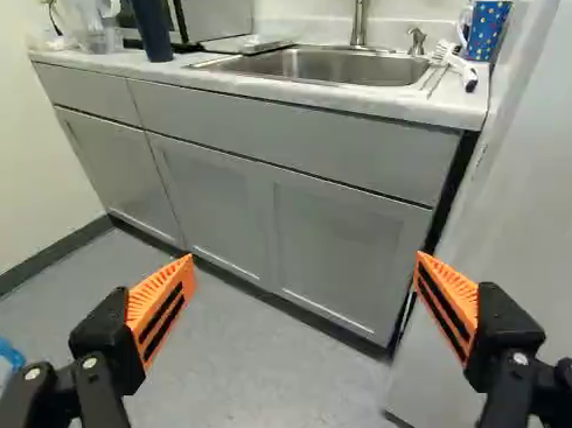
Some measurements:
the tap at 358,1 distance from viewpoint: 83.5 centimeters
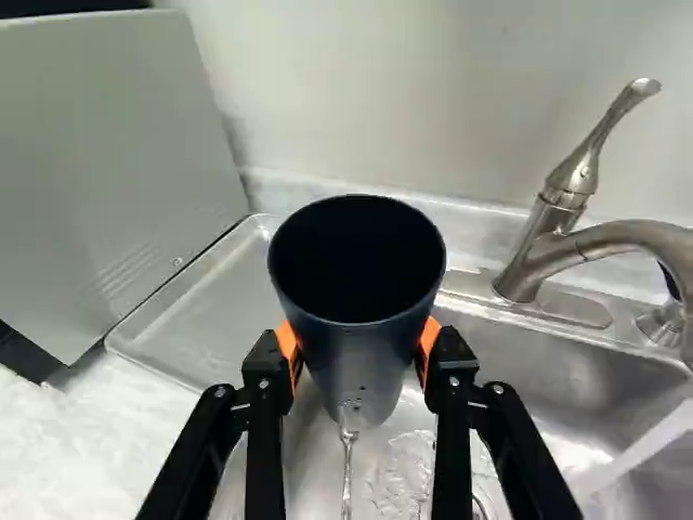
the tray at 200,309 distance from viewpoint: 37.2 centimeters
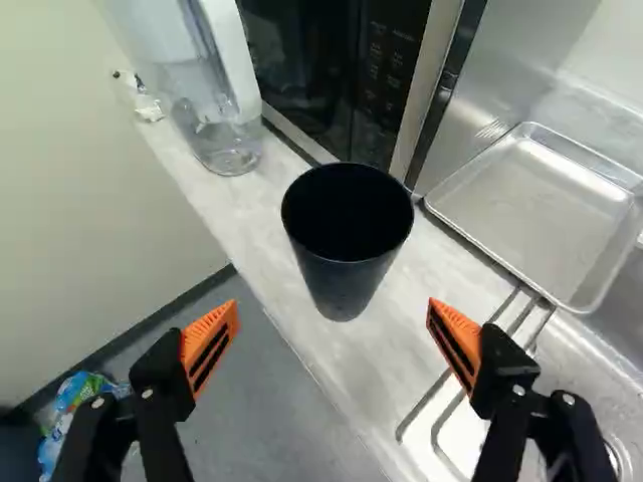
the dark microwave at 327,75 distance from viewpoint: 26.3 centimeters
